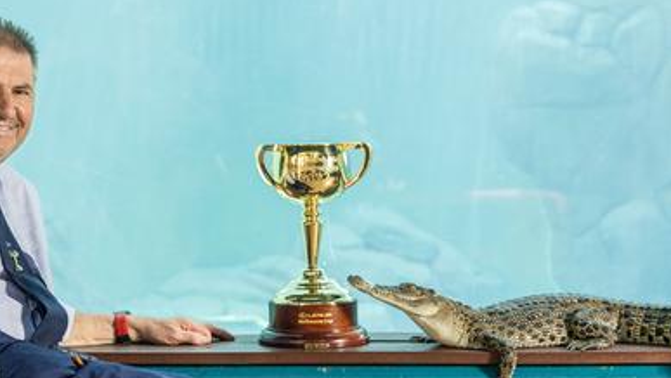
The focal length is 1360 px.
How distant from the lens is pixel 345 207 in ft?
21.5

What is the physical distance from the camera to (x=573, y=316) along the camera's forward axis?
9.69ft

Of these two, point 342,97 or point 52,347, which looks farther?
point 342,97

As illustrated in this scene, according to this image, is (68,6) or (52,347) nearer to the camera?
(52,347)

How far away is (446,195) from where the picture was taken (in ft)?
21.6

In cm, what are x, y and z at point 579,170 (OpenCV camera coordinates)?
(117, -9, 659)

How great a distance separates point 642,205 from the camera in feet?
21.4

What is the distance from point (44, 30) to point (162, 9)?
58 centimetres

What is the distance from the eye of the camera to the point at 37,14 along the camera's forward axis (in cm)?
655

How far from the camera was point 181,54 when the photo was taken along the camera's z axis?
667 centimetres

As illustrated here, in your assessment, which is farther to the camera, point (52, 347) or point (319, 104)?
point (319, 104)

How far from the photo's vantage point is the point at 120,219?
665cm

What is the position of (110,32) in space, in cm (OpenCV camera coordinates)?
(-110, -77, 661)

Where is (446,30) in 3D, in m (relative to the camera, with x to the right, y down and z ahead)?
(0.53, -0.76, 6.58)

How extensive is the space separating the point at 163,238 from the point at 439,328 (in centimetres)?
392

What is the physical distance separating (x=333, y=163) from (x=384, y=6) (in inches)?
145

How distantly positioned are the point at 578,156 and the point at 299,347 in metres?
3.92

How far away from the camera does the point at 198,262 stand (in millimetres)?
6697

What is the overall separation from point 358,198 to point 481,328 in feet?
12.2

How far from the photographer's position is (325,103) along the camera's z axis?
6.61m

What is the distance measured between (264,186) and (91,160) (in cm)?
87
